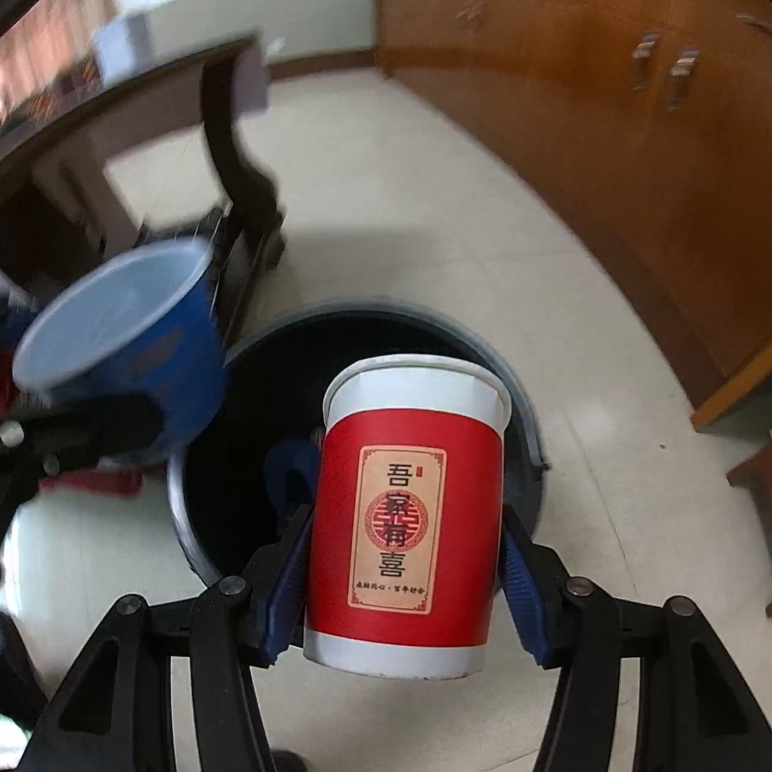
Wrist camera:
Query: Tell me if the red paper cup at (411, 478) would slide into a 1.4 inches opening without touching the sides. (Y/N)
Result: N
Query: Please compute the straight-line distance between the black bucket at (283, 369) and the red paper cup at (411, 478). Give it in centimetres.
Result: 23.3
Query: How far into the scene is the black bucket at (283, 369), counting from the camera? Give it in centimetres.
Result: 29.3
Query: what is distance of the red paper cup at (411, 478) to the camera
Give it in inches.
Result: 3.6
